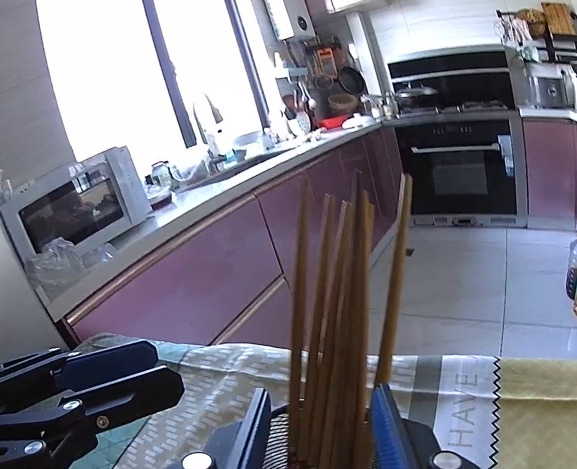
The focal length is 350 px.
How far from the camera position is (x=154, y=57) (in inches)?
62.64

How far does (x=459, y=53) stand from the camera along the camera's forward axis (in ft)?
6.652

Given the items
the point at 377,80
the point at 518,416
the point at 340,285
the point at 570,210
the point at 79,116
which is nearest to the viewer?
the point at 340,285

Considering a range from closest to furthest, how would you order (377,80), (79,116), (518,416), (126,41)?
(518,416), (79,116), (126,41), (377,80)

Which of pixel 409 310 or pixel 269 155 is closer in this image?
pixel 409 310

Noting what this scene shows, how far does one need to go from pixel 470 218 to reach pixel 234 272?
5.711 ft

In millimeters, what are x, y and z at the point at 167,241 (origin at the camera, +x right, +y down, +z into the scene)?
(-312, 8, 864)

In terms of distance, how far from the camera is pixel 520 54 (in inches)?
71.72

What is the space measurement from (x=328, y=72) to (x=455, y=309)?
6.545ft

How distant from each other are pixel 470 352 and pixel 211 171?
4.483 feet

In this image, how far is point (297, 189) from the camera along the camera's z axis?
4.456 feet

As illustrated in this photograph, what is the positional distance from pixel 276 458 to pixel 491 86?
2567 mm

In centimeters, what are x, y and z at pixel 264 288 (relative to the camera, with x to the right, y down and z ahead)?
(-8.0, 18.0, 115.9)

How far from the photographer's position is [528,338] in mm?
1099

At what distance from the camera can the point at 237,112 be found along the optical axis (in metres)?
2.156

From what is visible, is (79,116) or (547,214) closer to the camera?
(79,116)

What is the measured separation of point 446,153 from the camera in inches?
79.57

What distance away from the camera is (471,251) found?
72.56 inches

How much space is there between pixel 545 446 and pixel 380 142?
215.5 centimetres

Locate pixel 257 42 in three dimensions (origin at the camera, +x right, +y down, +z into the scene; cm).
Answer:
(-23.3, -134.0, 214.2)

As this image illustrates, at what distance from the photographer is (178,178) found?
1.506m

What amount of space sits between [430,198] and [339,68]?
1.255 meters
